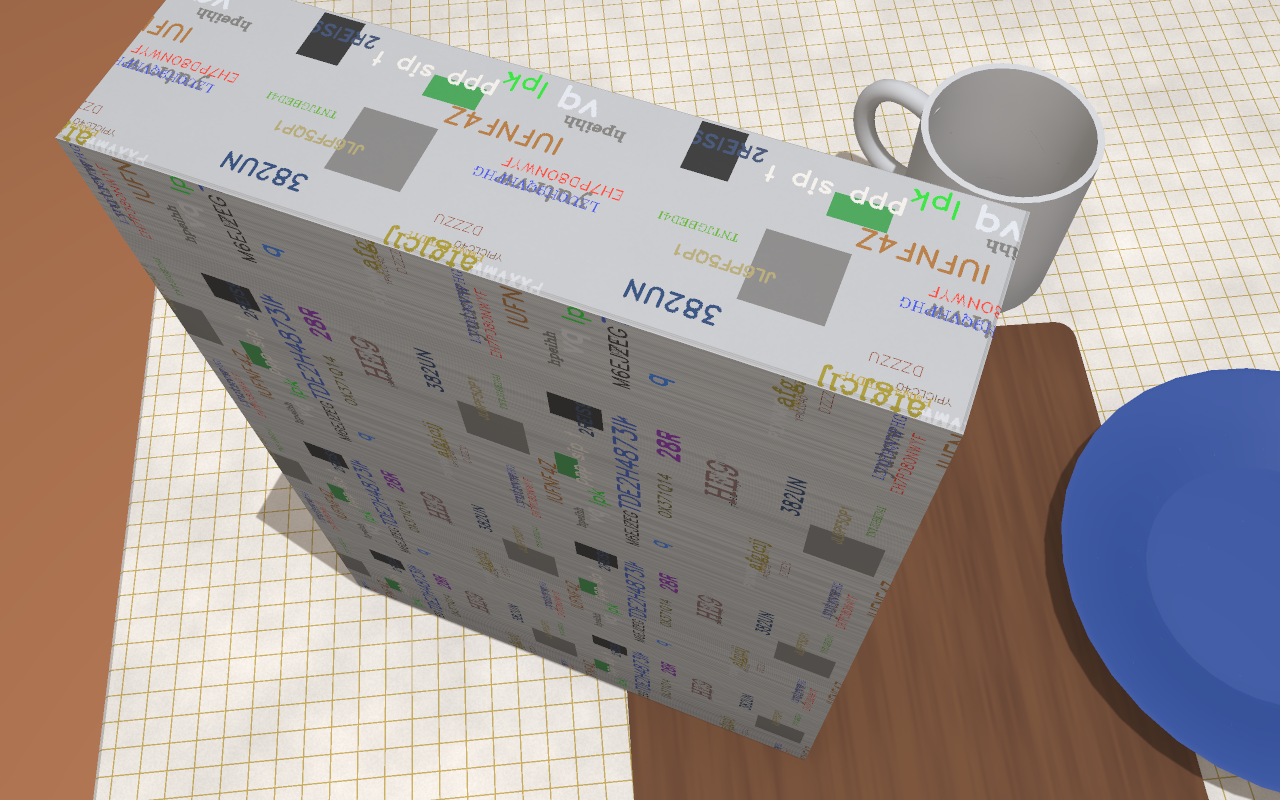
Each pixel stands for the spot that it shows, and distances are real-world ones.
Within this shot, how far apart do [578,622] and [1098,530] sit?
22.2 centimetres

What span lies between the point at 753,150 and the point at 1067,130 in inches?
13.00

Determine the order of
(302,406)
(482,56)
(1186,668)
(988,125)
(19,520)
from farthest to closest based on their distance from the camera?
(19,520) > (988,125) > (1186,668) > (302,406) > (482,56)

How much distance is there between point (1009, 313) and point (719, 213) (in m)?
0.356

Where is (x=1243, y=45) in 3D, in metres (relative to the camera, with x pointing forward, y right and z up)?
(0.632, 0.321, 0.189)

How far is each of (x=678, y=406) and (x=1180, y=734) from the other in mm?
299

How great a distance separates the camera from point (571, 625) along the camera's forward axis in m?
0.422

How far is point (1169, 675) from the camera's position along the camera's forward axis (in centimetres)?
46.0

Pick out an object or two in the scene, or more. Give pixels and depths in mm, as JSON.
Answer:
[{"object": "mug", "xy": [999, 150], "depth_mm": 559}]

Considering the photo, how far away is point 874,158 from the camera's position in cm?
56.7

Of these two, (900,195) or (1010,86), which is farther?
(1010,86)

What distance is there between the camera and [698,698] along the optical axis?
0.441 meters

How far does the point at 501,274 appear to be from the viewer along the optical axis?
0.755 ft

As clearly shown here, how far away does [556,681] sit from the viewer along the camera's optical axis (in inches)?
18.77

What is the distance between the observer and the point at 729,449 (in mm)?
254

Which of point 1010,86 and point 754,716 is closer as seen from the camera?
point 754,716

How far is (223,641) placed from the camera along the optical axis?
488 mm

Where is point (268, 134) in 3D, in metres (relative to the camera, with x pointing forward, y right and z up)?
(0.248, -0.078, 0.056)
